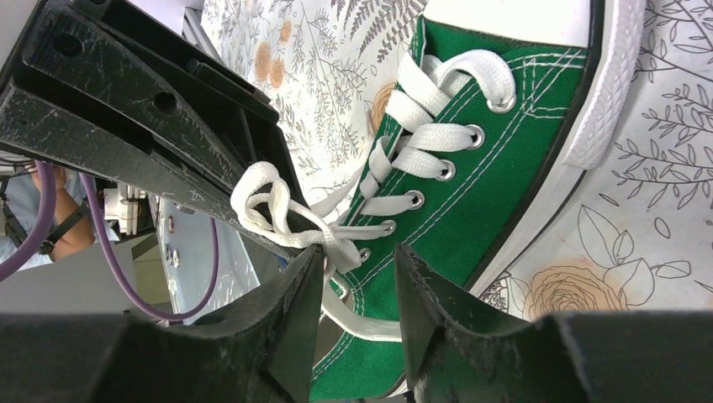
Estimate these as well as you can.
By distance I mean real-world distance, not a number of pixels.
pixel x=610, y=257–pixel x=329, y=48 distance ... 0.24 meters.
pixel x=432, y=84–pixel x=335, y=112 distance ... 0.15 meters.
pixel x=178, y=60–pixel x=50, y=119 distance ... 0.06 meters.
pixel x=329, y=48 range from camera ... 0.28 meters.
pixel x=610, y=257 camera range ... 0.14 meters.
farther of pixel x=178, y=60 and pixel x=50, y=119 ... Pixel x=178, y=60.
